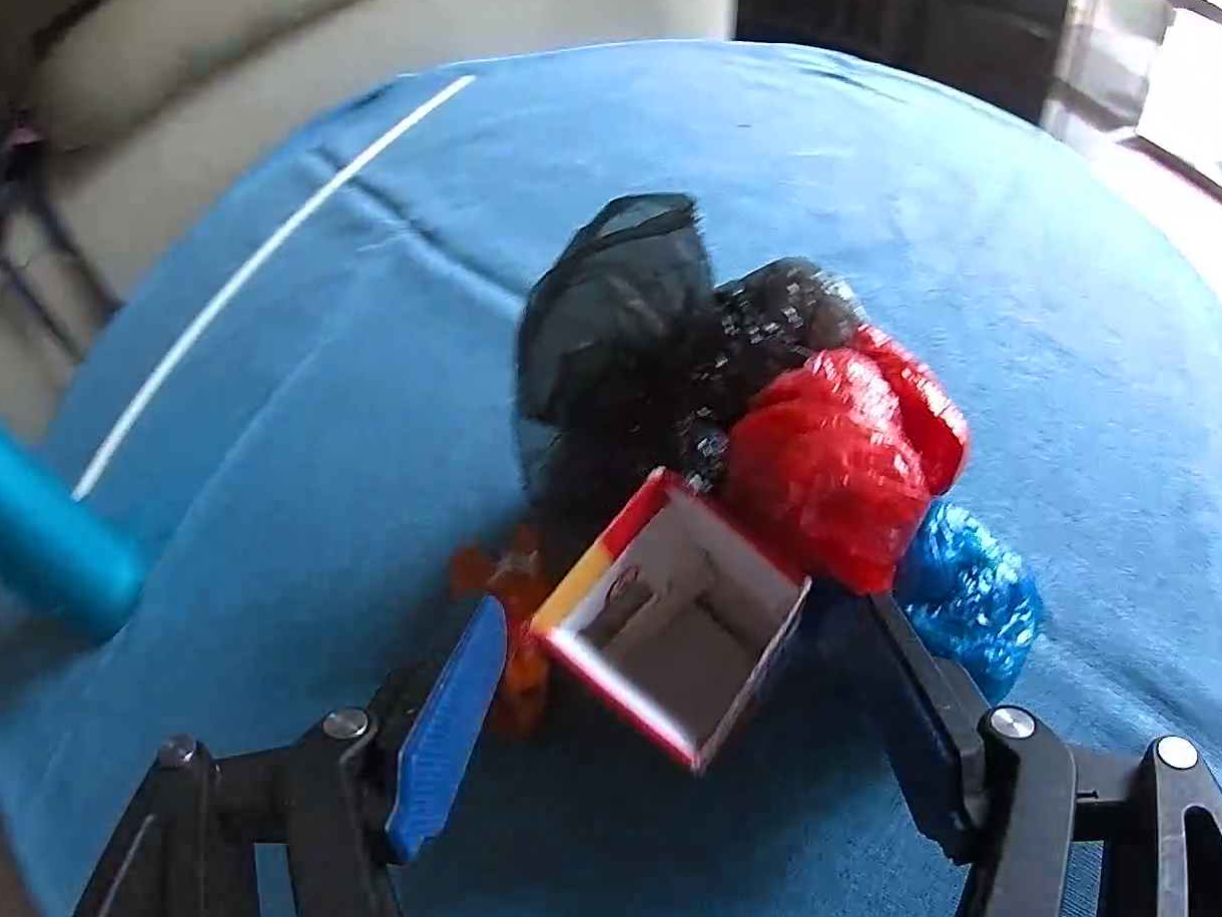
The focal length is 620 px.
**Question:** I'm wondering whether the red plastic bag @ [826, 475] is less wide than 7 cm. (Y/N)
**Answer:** Y

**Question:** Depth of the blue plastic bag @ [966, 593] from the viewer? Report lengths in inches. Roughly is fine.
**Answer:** Around 6 in.

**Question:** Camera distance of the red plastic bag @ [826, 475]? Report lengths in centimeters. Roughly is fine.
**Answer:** It's roughly 14 cm from the lens.

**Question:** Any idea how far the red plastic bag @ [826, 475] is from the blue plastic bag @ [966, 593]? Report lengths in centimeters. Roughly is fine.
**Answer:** Somewhere around 5 cm.

